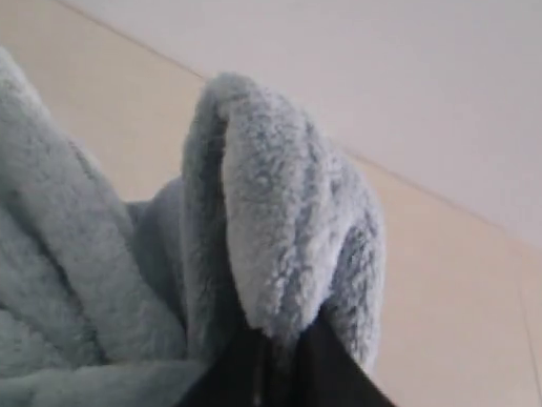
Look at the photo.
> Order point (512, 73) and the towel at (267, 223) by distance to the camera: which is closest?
the towel at (267, 223)
